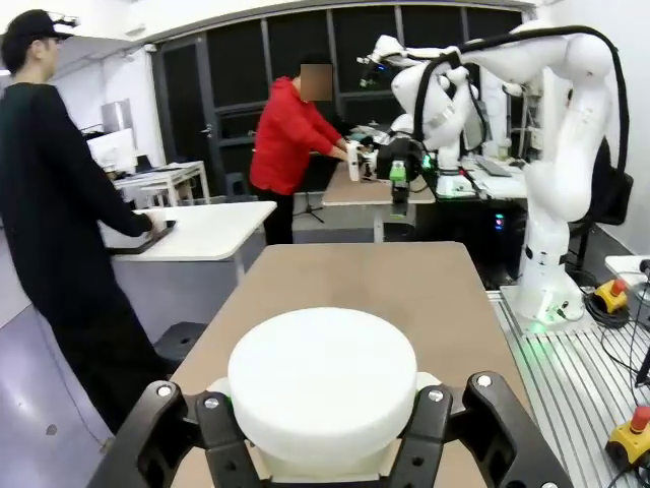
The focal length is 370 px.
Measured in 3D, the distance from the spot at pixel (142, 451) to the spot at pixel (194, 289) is 3.03 metres.
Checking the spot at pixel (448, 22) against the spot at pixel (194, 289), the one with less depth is the spot at pixel (194, 289).
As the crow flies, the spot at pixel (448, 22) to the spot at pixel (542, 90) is 1.47 metres.
